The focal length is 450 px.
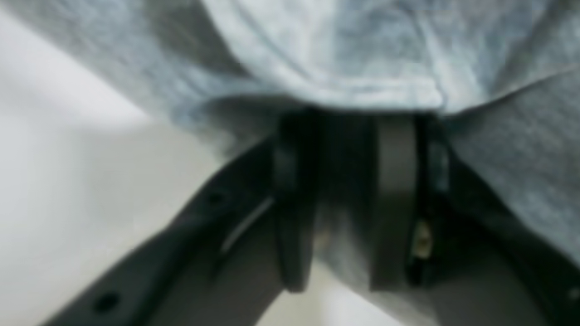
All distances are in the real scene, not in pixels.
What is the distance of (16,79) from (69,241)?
1.58 inches

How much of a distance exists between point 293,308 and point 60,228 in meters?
0.06

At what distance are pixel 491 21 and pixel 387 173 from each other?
51 millimetres

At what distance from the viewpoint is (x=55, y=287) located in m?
0.12

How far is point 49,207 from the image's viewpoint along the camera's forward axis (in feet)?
0.39

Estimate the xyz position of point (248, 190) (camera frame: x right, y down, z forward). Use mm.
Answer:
(-7, 5, 87)

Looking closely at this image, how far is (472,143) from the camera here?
0.11 m

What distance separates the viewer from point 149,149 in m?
0.12

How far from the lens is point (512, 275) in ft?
0.21

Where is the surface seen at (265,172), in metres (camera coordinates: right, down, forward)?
(-0.004, 0.002, 0.093)

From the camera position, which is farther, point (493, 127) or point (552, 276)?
point (493, 127)

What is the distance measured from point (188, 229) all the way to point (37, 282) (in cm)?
6.6

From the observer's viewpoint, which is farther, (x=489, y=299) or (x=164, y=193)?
(x=164, y=193)

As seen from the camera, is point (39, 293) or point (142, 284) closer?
point (142, 284)

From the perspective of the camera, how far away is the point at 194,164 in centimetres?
11.6

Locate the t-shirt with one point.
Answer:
(562, 124)

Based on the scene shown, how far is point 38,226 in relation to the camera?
11.9cm

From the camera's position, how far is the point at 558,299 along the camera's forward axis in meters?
0.06
